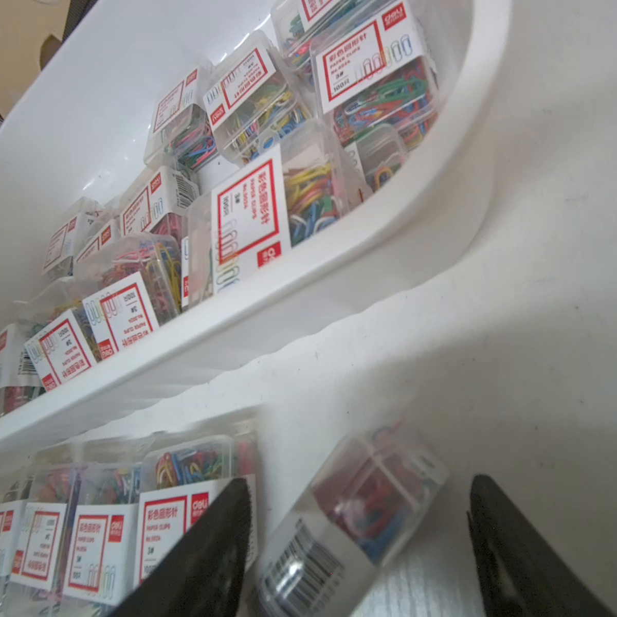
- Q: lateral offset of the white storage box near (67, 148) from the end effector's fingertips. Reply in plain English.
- The lateral shift required before the jaws line up with the white storage box near (67, 148) is 10 in left.
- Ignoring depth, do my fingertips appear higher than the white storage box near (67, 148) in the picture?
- No.
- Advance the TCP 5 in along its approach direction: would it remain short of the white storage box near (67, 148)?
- Yes.
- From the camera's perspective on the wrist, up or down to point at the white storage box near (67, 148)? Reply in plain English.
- In this camera frame, the fingers aim at the white storage box near (67, 148) once they move up.
